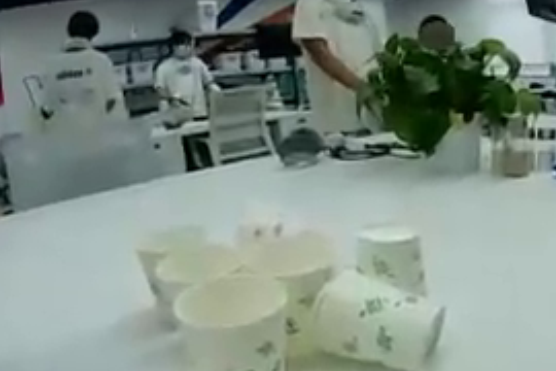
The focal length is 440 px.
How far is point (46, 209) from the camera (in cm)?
103.9
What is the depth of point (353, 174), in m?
1.02
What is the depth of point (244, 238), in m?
0.53
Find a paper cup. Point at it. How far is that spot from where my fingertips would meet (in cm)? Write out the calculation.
Where the fingertips would meet: at (285, 362), depth ≈ 12.4 cm
Paper cup: at (239, 365), depth ≈ 25.5 cm
Ahead = object depth - fingertip depth = 25.5 - 12.4 = 13.1 cm
Right of the fingertips ≈ -3.1 cm
Down from the fingertips ≈ 5.6 cm
Straight-line distance = sqrt(ahead^2 + right^2 + down^2) = sqrt(13.1^2 + (-3.1)^2 + 5.6^2) = 14.6 cm
